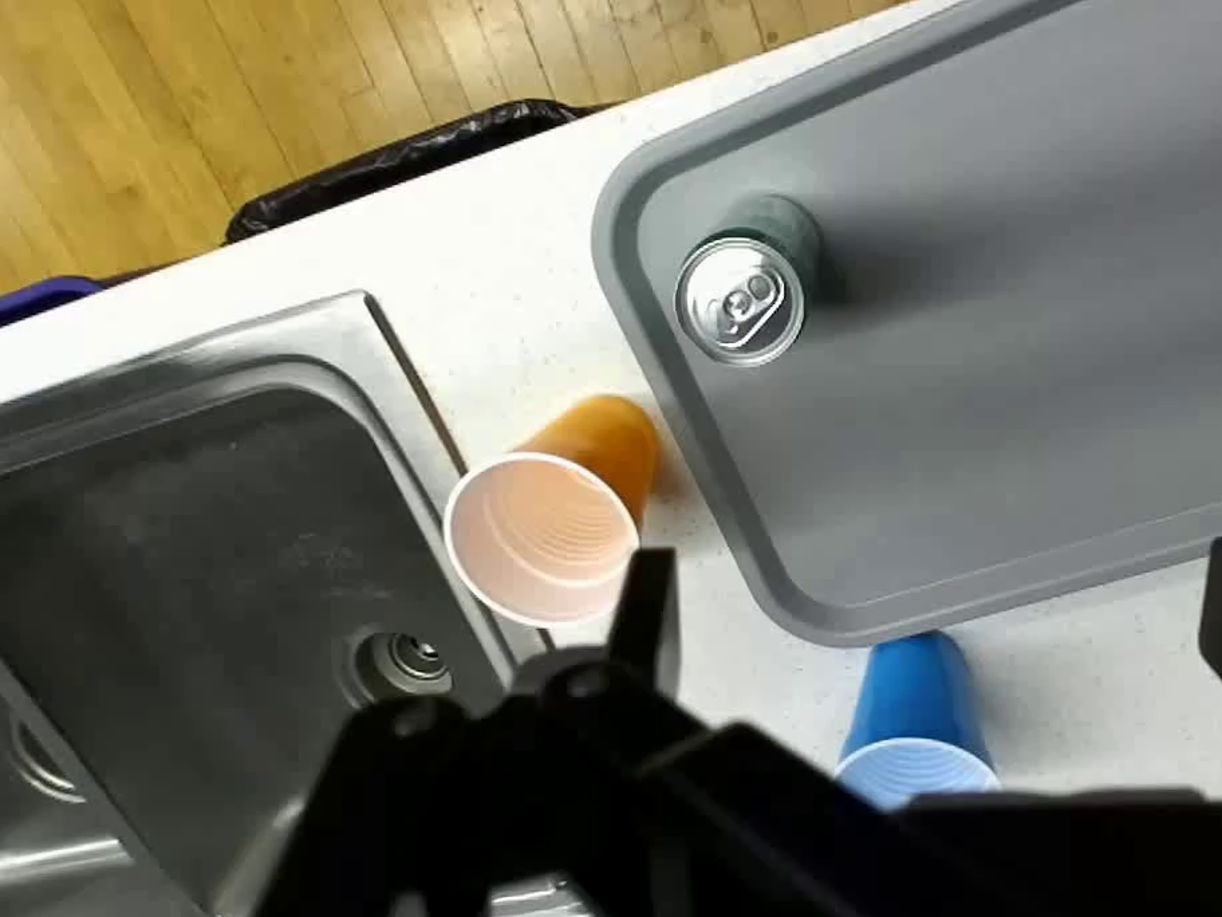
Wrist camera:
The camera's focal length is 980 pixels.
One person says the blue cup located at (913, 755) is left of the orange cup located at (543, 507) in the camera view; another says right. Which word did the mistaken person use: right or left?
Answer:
Left.
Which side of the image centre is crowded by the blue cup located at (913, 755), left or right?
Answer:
Right.
